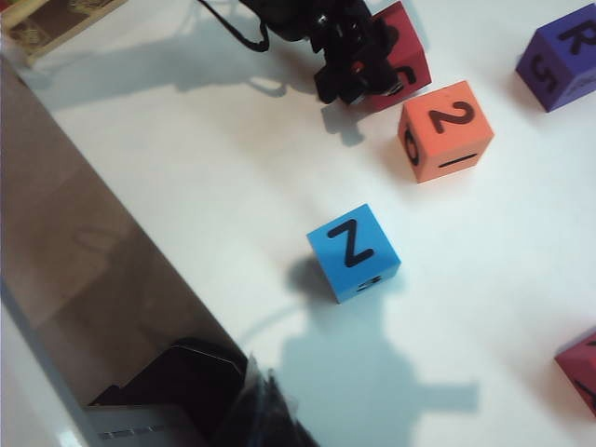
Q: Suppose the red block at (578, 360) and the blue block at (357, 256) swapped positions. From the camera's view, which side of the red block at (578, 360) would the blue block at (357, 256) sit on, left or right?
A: right
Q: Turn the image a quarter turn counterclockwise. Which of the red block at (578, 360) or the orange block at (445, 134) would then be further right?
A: the red block
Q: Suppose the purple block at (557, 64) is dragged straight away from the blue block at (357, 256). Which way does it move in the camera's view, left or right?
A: right
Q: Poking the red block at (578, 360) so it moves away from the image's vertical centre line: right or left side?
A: left
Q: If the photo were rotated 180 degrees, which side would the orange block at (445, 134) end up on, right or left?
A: left
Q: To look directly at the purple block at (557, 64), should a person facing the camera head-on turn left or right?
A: left
